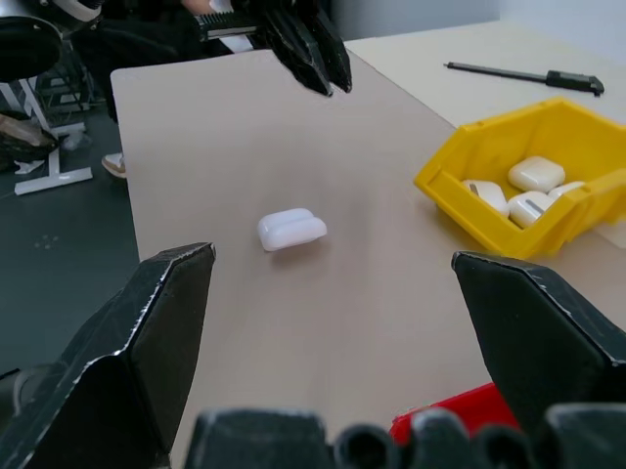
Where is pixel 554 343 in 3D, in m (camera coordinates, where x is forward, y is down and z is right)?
(0.065, 0.019, 0.042)

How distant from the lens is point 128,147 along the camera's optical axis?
43.0 cm

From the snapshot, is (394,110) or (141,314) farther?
(394,110)

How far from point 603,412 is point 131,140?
47.6 centimetres

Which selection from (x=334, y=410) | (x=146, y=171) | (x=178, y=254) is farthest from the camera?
(x=146, y=171)

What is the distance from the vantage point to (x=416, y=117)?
0.485 metres

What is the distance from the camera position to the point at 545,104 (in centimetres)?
36.0

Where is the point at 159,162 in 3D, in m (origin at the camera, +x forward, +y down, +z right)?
(0.407, -0.075, -0.157)

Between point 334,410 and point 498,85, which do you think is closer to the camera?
point 334,410

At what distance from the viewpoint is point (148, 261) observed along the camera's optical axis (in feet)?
0.251

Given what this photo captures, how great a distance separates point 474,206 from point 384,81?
1.096 feet

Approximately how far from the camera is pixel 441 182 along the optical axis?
321 mm

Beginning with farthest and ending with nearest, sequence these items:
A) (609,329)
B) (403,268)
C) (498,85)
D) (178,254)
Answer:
(498,85) > (403,268) > (178,254) > (609,329)

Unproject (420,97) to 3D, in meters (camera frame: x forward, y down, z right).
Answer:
(0.528, -0.187, 0.154)

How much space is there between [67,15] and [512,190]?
40.7cm

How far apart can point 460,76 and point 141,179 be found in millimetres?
481

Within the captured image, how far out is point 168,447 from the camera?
0.219 ft

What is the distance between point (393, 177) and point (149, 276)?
34.5 centimetres

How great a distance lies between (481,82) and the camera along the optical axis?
0.568 m

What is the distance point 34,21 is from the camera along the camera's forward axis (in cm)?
27.6

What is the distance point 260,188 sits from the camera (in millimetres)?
375

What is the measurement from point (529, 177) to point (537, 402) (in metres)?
0.345

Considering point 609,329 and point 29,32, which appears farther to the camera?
point 29,32
